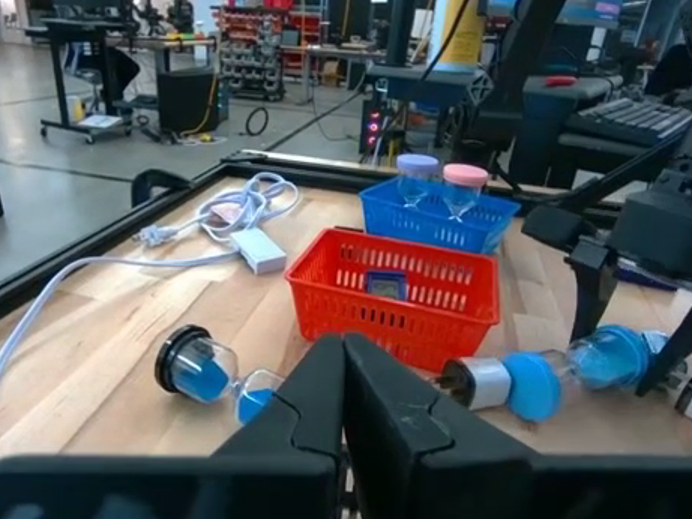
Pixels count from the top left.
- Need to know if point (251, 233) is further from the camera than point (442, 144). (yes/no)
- No
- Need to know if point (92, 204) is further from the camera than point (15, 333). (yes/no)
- Yes
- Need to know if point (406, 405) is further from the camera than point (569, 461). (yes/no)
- Yes
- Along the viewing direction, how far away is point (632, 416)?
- 0.347 m
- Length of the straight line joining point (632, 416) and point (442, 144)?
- 0.455 m
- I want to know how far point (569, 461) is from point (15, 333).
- 0.399 m
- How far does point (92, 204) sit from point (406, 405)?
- 3.189 m
